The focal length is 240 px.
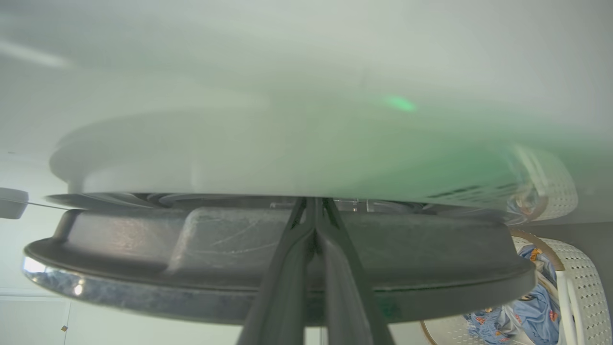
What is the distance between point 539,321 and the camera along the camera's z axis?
308 millimetres

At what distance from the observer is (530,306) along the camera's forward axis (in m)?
0.32
